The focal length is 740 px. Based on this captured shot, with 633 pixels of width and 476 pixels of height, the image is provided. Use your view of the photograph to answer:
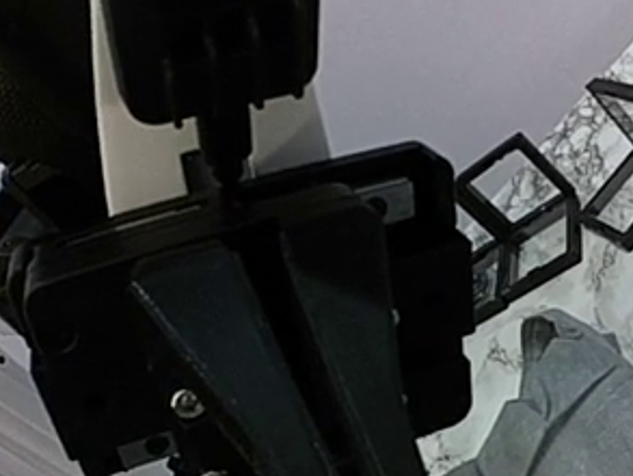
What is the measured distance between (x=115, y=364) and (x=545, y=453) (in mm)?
223

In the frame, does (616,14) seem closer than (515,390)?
No

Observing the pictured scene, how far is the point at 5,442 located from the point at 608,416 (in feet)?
1.25

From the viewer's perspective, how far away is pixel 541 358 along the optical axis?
36.8 cm

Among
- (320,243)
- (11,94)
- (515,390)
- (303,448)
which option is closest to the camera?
(303,448)

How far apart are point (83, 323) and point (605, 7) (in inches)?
26.16

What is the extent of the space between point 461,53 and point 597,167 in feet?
0.61

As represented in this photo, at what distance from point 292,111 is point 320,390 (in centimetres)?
6.2

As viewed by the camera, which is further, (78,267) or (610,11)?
(610,11)

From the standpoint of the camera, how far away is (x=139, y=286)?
0.431 ft

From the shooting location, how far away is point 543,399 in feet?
1.04

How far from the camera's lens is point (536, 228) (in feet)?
1.83

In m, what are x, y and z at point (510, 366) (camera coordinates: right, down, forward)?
(0.133, 0.088, 0.488)

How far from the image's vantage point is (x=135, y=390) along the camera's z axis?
152 millimetres

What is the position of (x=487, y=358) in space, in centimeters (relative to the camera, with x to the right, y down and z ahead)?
(12.3, 8.6, 51.8)

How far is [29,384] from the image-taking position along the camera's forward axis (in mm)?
478

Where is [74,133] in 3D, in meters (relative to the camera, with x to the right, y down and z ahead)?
(-0.069, -0.030, 0.202)

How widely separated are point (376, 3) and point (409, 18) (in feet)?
0.11

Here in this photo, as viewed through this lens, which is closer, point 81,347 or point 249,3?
point 249,3

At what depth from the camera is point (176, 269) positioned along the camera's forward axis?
0.434 feet

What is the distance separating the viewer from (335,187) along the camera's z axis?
15.0 centimetres

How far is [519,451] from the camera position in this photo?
320 mm

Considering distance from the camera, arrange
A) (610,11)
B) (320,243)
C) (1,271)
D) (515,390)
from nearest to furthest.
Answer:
(320,243) < (1,271) < (515,390) < (610,11)
